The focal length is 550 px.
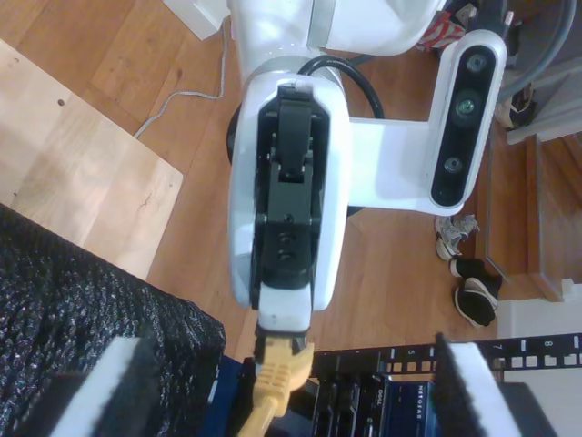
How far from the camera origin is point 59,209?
617mm

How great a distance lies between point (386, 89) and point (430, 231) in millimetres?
781

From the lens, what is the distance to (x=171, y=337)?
22.78 inches

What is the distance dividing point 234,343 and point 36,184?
1.30 metres

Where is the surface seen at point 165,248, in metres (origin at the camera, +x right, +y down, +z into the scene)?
(-0.399, 0.097, 1.668)

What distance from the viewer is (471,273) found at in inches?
119.47

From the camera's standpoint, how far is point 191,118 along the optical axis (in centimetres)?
184.1

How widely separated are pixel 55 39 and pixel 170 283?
2.450 feet

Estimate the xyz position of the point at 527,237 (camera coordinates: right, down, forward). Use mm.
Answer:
(1317, 118, 3192)

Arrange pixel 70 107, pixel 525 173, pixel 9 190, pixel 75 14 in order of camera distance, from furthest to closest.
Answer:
pixel 525 173 > pixel 75 14 > pixel 70 107 > pixel 9 190

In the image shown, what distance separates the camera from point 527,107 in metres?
3.61

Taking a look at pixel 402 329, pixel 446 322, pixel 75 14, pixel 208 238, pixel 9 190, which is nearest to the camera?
pixel 9 190

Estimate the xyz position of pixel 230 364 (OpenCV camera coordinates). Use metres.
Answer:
(-0.085, 0.188, 0.706)

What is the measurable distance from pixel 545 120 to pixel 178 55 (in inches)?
103.01

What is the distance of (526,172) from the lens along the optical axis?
342.4cm

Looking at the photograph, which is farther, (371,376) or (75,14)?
(75,14)

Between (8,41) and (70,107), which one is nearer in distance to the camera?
(70,107)

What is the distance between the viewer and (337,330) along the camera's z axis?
220.0cm

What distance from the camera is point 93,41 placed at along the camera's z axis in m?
1.59

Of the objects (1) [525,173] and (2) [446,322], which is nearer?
(2) [446,322]

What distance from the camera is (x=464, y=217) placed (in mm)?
3049

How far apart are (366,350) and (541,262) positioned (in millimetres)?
2783

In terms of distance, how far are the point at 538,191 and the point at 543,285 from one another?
1.846ft
